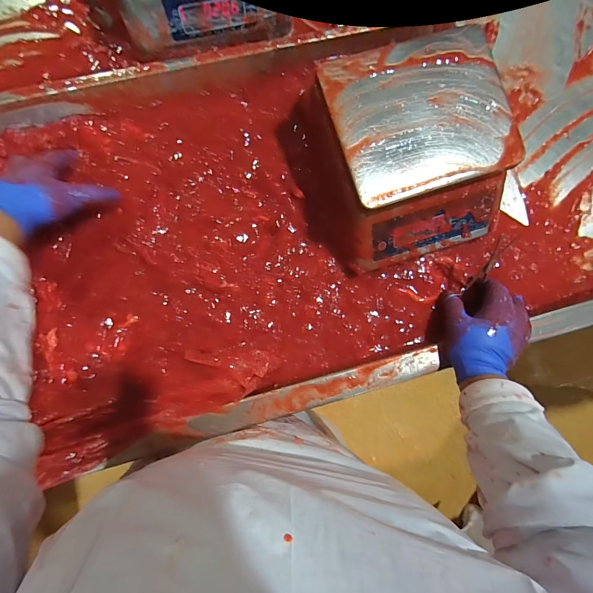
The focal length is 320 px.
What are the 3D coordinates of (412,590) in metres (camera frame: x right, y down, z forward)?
(0.060, 0.151, 0.167)

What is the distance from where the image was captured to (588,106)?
0.560 meters

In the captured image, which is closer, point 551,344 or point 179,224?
point 179,224

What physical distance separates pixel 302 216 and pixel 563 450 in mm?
412

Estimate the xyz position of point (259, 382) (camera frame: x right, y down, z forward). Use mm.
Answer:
(-51, 121, 455)

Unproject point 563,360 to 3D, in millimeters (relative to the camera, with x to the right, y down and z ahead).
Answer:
(1020, 245, 1236)

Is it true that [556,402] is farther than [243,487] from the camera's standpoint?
Yes

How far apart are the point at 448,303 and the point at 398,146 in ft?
0.772

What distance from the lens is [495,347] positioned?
0.439 metres

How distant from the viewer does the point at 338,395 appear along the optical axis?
1.523 feet

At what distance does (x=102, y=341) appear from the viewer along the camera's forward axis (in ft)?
1.424

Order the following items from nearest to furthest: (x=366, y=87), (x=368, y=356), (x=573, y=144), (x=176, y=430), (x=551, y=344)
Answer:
(x=366, y=87) → (x=176, y=430) → (x=368, y=356) → (x=573, y=144) → (x=551, y=344)

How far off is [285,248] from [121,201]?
0.772ft

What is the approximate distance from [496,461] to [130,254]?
50.1cm

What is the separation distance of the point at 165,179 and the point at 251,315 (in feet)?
0.763

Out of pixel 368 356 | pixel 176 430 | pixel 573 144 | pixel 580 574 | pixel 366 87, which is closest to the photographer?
pixel 580 574

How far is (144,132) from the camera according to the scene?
46.8 cm

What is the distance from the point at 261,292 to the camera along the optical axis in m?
0.476

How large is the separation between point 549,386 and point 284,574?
1520 millimetres

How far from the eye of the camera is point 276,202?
1.589 ft

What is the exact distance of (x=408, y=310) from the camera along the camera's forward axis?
1.640 feet

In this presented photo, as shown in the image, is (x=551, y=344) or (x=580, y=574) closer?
(x=580, y=574)

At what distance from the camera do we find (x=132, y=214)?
17.49 inches
